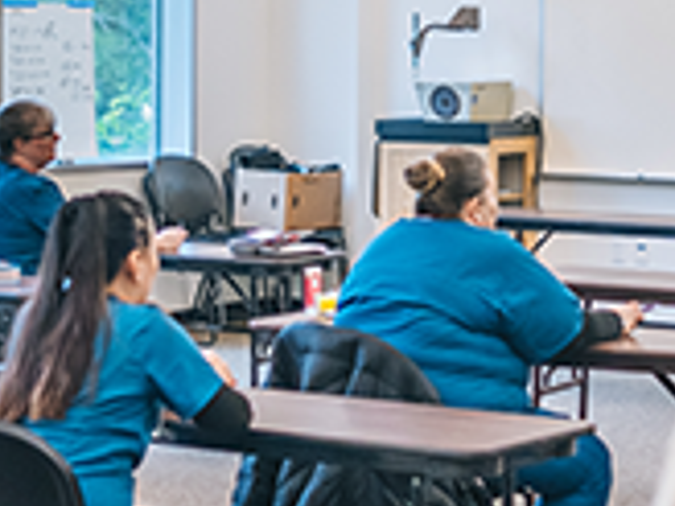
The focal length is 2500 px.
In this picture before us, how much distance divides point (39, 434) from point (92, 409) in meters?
0.09

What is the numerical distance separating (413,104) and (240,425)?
686cm

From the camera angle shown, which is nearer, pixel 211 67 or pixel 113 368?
pixel 113 368

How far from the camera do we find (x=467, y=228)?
4757mm

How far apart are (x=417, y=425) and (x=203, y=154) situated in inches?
262

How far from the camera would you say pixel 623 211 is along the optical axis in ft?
33.4

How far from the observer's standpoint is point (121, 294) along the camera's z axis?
3.84 m

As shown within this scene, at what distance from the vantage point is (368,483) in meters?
4.15

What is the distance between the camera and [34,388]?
3.72 metres

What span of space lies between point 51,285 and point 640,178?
662 cm

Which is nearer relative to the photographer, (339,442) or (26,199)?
(339,442)

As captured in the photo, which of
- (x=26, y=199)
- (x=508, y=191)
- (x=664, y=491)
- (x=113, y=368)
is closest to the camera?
(x=664, y=491)

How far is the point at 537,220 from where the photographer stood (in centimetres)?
967

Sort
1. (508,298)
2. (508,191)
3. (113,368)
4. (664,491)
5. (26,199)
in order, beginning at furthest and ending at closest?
(508,191) → (26,199) → (508,298) → (113,368) → (664,491)

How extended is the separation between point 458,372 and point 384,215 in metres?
5.78

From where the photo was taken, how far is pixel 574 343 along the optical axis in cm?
513

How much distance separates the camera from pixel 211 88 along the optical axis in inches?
415

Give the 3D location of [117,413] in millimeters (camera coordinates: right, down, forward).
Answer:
(-330, 241, 3744)

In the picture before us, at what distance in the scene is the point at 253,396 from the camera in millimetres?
4300

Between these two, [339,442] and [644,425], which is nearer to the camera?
[339,442]

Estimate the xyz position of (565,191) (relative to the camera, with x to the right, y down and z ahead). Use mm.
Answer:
(950, -257, 10389)

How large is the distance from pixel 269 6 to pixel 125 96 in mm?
900

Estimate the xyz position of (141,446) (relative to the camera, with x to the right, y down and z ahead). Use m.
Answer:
(-0.30, 0.29, 3.80)
